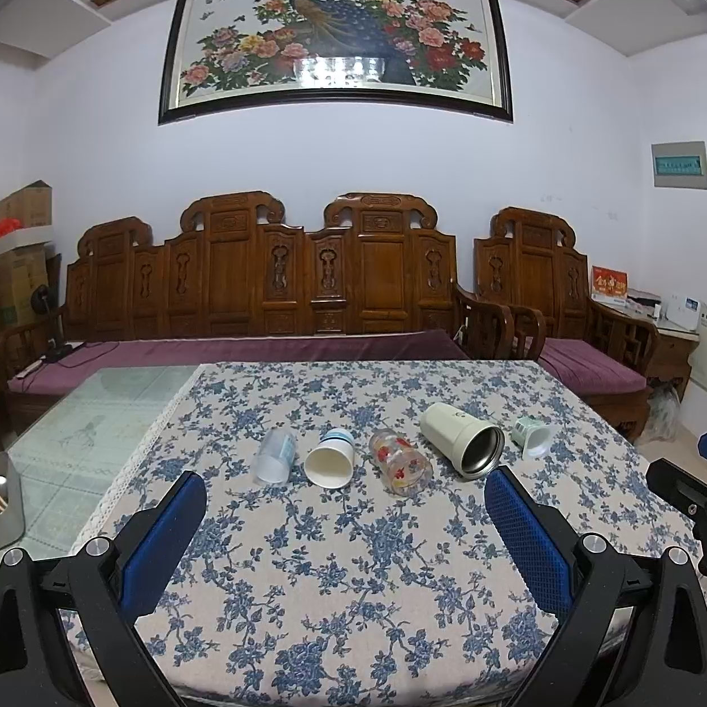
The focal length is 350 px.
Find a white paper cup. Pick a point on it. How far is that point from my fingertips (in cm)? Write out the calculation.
Where the fingertips would meet: pixel (345, 464), depth ≈ 13.1 cm
White paper cup: pixel (326, 465), depth ≈ 48.9 cm
Ahead = object depth - fingertip depth = 48.9 - 13.1 = 35.8 cm
Right of the fingertips ≈ -2.9 cm
Down from the fingertips ≈ 9.7 cm
Straight-line distance = √(ahead² + right² + down²) = √(35.8² + (-2.9)² + 9.7²) = 37.2 cm
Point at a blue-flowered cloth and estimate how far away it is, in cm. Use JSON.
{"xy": [307, 601], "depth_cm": 31.8}
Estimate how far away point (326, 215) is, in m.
1.474
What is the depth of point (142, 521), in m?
0.080
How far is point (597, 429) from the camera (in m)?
0.605
